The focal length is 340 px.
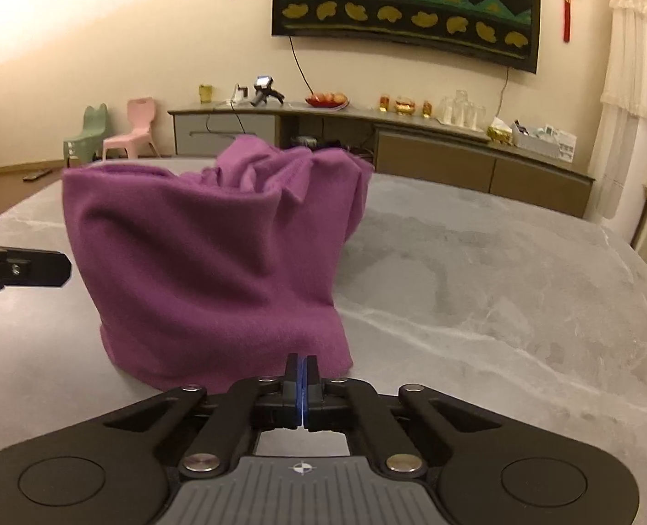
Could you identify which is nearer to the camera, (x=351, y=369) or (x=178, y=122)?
(x=351, y=369)

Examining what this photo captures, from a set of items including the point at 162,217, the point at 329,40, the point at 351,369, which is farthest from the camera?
the point at 329,40

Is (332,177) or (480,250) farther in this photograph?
(480,250)

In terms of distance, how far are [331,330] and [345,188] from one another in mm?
123

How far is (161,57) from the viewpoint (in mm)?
1747

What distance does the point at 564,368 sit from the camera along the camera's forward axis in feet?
0.789

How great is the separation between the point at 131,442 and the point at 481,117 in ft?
6.265

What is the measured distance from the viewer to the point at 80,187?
0.143 metres

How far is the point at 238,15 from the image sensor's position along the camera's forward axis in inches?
61.19

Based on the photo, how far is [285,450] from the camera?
0.181m

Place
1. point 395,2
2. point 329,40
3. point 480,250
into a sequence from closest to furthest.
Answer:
point 480,250
point 395,2
point 329,40

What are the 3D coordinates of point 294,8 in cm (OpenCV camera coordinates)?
(-12.9, -134.9, 143.2)

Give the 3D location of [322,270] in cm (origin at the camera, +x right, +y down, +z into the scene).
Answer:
(-0.1, 0.6, 25.9)

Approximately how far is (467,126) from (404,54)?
505 mm

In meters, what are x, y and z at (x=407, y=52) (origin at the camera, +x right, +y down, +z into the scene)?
(0.457, -1.122, 1.536)

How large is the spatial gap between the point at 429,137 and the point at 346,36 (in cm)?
69.2

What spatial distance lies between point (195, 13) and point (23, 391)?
2201 mm

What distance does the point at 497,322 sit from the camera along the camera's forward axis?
11.46 inches

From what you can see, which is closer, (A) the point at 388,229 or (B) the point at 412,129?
(A) the point at 388,229

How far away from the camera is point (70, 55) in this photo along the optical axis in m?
1.743

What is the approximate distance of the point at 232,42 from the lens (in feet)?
5.440

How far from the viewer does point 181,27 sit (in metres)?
1.620

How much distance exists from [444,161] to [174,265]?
5.020ft
